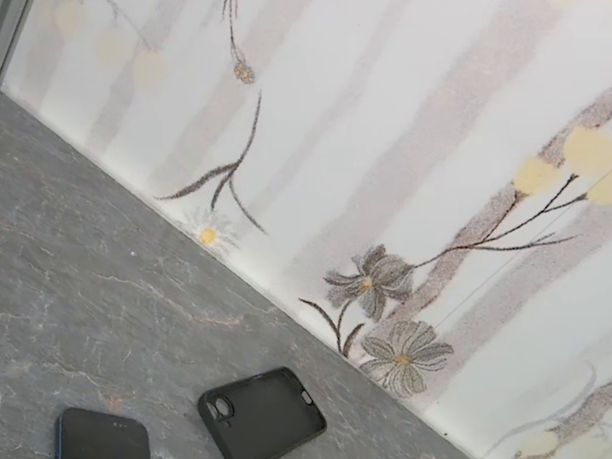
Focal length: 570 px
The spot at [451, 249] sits 27.7 in from the camera.
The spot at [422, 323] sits 29.1 in from the camera.
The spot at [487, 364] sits 29.7 in from the camera.
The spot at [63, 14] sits 24.1 in from the camera.
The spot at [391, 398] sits 28.1 in from the camera.
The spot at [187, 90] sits 25.3 in from the camera.
